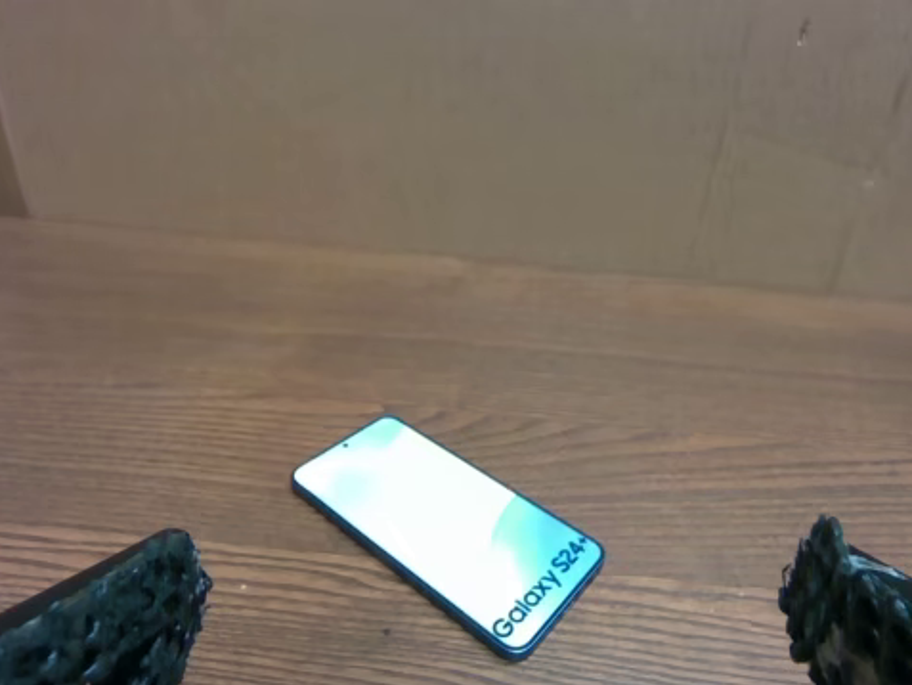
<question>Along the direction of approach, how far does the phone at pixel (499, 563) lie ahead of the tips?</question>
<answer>14.5 cm.</answer>
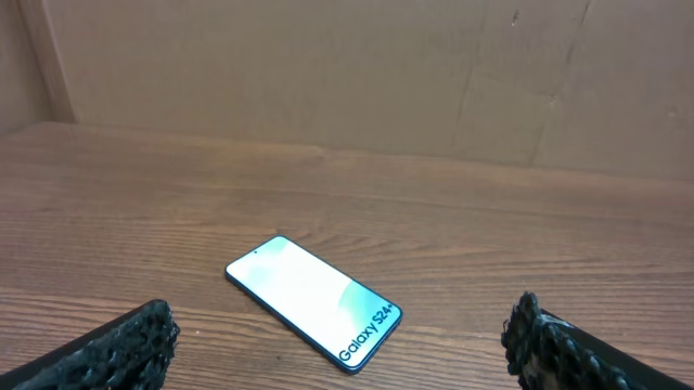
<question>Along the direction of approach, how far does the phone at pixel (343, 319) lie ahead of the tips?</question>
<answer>14.5 cm.</answer>
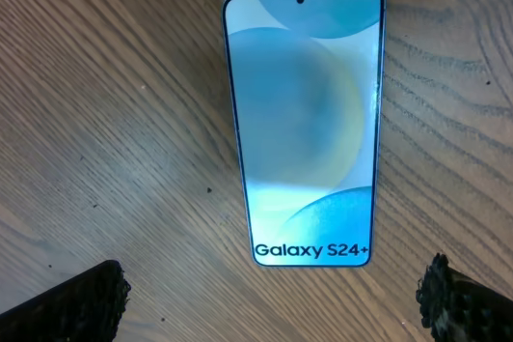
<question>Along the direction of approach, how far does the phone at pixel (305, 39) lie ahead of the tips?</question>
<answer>8.7 cm.</answer>
